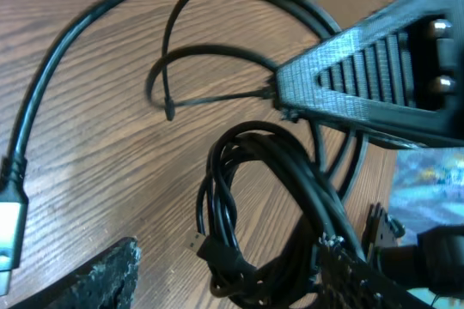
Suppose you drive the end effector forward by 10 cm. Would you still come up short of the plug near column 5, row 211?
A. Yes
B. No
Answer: B
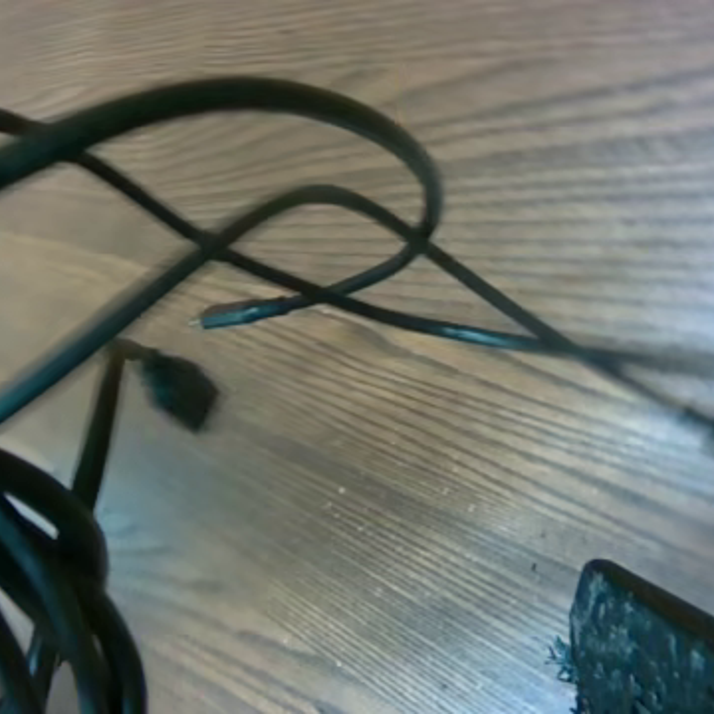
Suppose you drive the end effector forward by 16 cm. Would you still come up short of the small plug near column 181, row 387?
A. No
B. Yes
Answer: B
